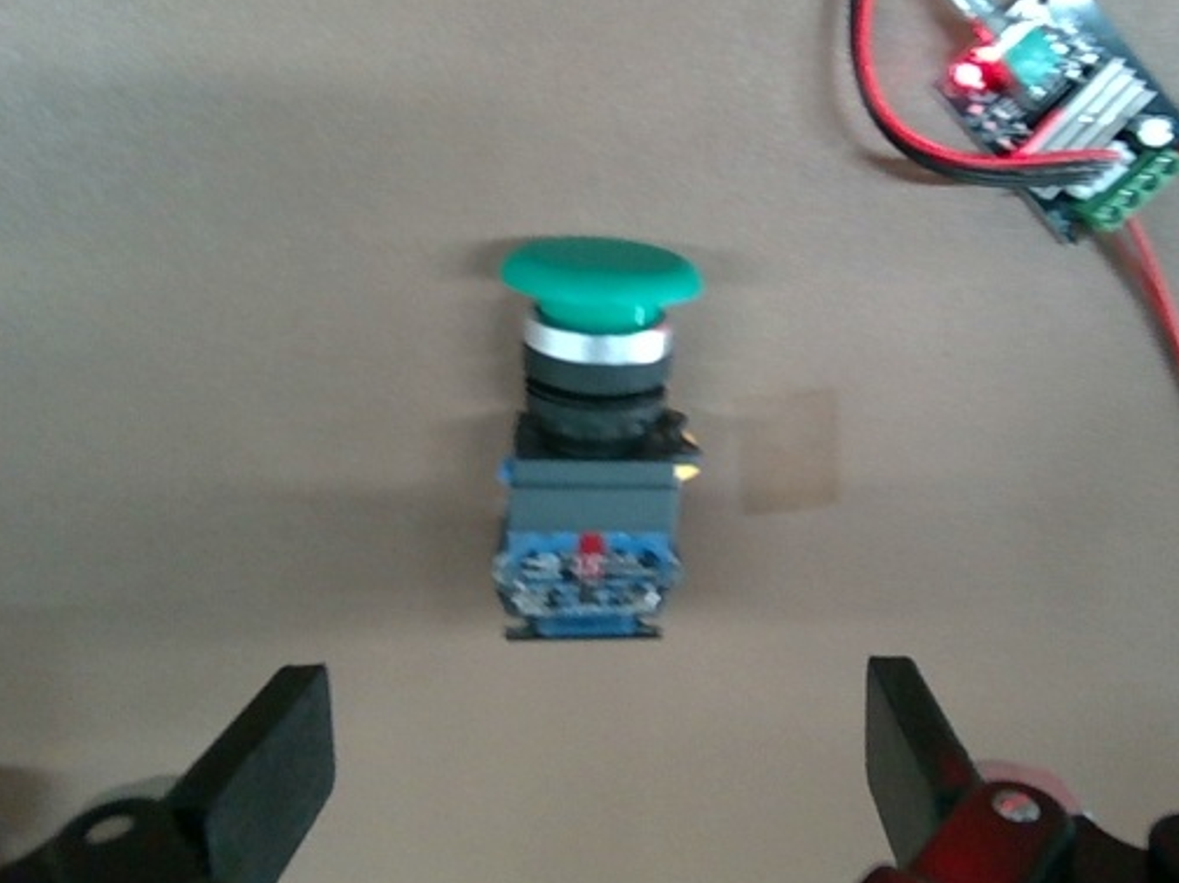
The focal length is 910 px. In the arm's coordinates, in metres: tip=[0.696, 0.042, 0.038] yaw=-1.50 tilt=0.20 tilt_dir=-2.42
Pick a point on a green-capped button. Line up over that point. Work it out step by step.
Green-capped button: pixel (598, 286)
Going straight down, the gripper lands at: (597, 617)
Gap right in the image ≈ 0.003 m
Gap up in the image ≈ 0.069 m
Image right, in the arm's axes = (cos(yaw), sin(yaw)) = (cos(-1.50), sin(-1.50)) = (0.071, -0.997)
Image up, in the arm's axes = (-sin(yaw), cos(yaw)) = (0.997, 0.071)
Move = gap right * image right + gap up * image up = 0.003 * (0.071, -0.997) + 0.069 * (0.997, 0.071) = (0.069, 0.002) m
Goal = tip + move = (0.696, 0.042) + (0.069, 0.002) = (0.765, 0.044) m
Length of the move = sqrt(0.069^2 + 0.002^2) = 0.069 m
Lined up before moving (within 0.02 m)? 0.069 >= 0.02, so no
